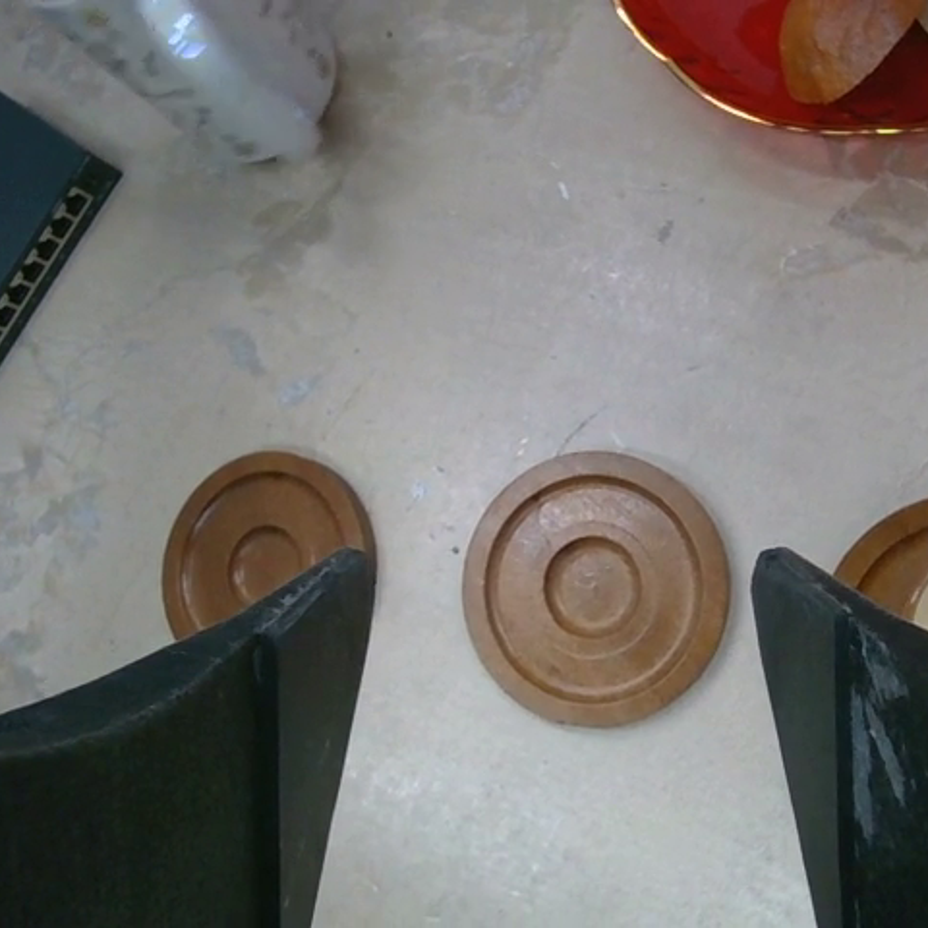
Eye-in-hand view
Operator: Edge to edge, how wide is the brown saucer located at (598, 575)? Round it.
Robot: 11 cm
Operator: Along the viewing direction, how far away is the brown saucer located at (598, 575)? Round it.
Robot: 34 cm
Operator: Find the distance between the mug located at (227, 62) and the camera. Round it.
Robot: 34 cm
